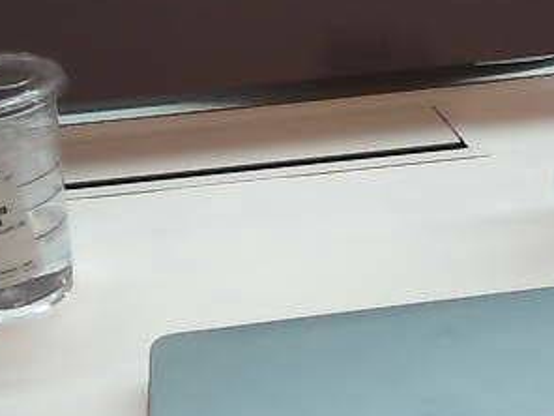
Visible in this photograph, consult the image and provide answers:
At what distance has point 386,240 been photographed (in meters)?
0.50

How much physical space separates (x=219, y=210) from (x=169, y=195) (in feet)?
0.15

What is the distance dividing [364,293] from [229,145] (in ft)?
0.79

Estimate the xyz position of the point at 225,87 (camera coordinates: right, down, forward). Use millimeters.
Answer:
(-43, -101, 713)

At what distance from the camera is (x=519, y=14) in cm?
71.1

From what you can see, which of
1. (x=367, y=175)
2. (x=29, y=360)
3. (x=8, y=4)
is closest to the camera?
(x=29, y=360)

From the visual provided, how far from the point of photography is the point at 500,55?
0.73 m

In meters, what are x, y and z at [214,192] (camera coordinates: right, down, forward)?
(-0.043, -0.011, 0.577)

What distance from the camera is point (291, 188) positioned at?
22.63 inches

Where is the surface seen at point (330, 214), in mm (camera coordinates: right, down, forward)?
(34, 4, 536)

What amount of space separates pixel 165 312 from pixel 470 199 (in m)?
0.21

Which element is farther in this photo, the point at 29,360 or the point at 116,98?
the point at 116,98

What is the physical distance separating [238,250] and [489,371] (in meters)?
0.19

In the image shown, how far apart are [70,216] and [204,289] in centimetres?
14.1

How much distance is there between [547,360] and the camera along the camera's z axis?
355mm

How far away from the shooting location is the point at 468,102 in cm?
70.0

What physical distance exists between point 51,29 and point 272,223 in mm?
272

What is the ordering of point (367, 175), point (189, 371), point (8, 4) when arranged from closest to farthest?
point (189, 371) < point (367, 175) < point (8, 4)

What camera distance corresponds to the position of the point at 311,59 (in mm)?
709

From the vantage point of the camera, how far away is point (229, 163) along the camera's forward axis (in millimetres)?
619

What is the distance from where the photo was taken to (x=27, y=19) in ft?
2.19

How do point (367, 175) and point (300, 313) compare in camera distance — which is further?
point (367, 175)

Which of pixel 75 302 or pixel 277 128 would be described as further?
pixel 277 128
